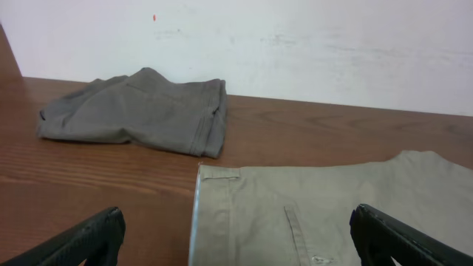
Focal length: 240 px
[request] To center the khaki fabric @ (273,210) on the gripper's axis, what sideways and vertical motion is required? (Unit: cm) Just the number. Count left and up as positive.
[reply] (-4.5, -14.9)
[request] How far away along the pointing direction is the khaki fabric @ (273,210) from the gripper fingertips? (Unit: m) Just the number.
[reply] 0.159
